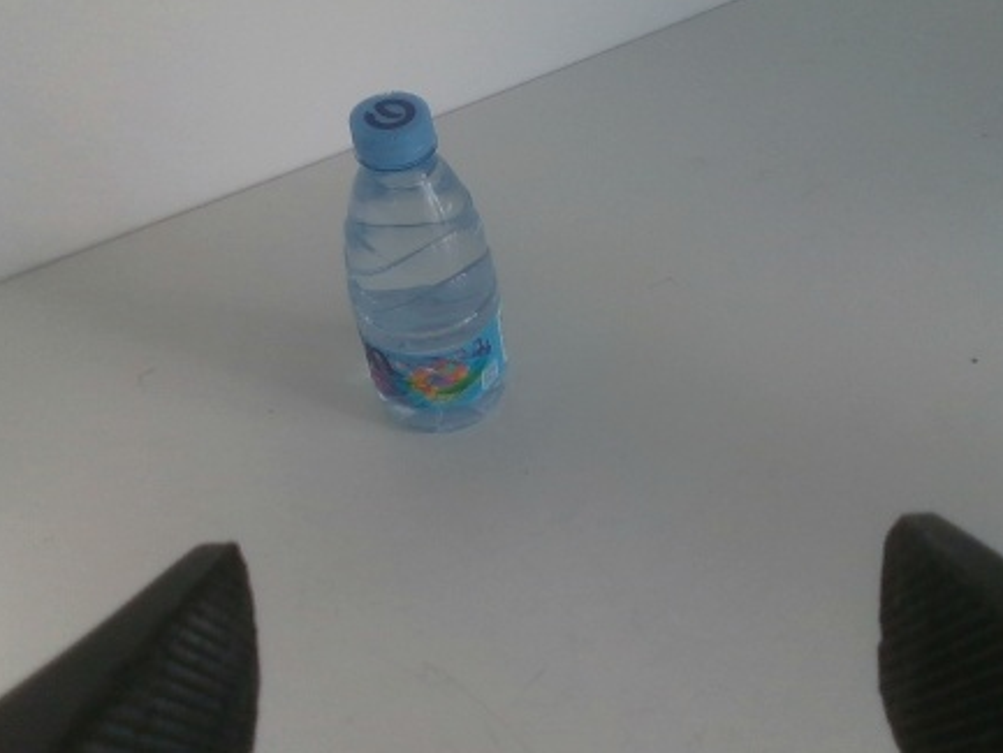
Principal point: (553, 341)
Question: What are the coordinates, in cm, of the bottle in a camera-centered frame with axes x right, y down, z forward?
Answer: (-5.0, -2.9, 41.1)

